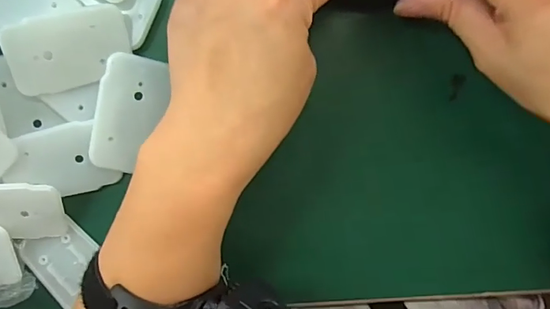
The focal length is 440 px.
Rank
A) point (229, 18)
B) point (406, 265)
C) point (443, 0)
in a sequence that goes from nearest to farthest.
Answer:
1. point (229, 18)
2. point (443, 0)
3. point (406, 265)

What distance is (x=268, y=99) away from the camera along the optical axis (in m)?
0.186

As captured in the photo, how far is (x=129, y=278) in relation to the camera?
0.664 ft

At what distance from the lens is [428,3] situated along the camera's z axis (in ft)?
0.793

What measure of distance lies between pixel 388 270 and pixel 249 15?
19.3cm

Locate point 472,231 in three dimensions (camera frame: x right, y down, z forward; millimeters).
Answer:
(119, 47, 302)

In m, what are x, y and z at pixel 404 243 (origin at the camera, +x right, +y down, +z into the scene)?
(0.080, 0.056, 0.304)

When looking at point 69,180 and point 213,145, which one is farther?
point 69,180

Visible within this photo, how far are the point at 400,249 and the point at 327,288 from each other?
0.176 ft

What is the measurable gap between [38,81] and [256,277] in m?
0.174

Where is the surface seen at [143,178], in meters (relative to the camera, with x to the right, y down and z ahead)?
(-0.062, 0.011, 0.200)

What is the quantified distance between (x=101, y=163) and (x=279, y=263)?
0.127 meters

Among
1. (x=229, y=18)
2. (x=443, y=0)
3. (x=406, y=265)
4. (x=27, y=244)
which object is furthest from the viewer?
(x=406, y=265)

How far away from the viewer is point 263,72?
0.599ft

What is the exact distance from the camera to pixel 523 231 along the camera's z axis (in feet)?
0.966

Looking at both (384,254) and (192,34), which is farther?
(384,254)

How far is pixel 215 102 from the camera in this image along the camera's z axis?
18.8cm

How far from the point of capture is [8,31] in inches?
8.57

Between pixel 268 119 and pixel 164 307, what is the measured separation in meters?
0.100

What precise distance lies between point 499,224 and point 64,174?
266mm

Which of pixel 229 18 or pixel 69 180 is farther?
pixel 69 180

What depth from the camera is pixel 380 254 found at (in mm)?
301

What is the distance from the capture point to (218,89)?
187 millimetres
